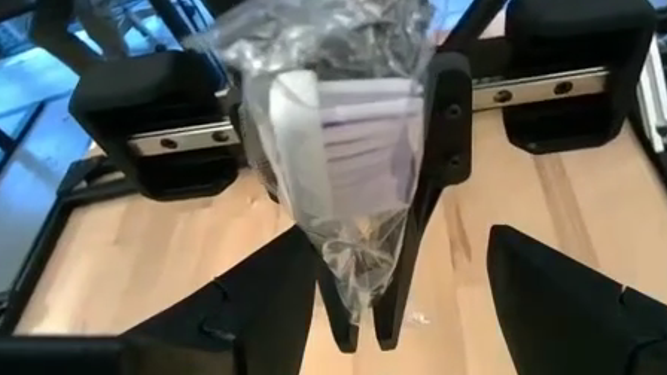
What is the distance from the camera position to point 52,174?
8.200 ft

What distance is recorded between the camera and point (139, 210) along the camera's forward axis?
0.655 metres

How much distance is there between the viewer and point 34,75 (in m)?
3.385

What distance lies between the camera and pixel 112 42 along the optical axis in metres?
2.655

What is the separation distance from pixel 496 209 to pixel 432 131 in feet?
1.113

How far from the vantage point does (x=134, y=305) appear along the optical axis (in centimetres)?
55.3

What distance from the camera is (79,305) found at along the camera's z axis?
0.584 meters

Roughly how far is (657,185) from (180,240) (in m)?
0.507

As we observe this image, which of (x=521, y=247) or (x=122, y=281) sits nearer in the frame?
(x=521, y=247)

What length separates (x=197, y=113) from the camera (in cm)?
16.9

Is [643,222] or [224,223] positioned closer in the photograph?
[643,222]

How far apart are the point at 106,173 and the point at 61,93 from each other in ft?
9.121

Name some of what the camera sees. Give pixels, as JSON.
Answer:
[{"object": "crinkled plastic bag", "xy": [353, 142]}]

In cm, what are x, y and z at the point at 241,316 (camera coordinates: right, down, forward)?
(-1.2, 1.7, 6.6)

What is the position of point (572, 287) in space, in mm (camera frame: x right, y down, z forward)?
(37, 16, 74)

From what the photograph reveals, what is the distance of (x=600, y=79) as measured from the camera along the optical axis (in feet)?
0.506

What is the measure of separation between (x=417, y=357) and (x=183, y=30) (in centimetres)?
213.5

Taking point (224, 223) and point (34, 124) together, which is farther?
point (34, 124)
